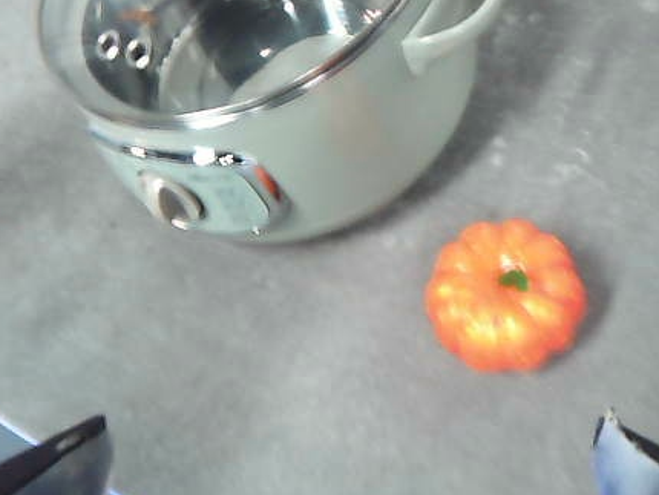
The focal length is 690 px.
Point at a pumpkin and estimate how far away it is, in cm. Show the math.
Location: (508, 296)
Edges: (425, 295), (587, 295)
Apparent size = 587 - 425 = 162 px
Real size ≈ 8.3 cm
Distance from the camera = focal length * real size / apparent size = 690 * 8.3 / 162 = 35.4 cm
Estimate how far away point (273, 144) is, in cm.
35.0
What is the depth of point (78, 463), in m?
0.11
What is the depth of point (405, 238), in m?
0.44
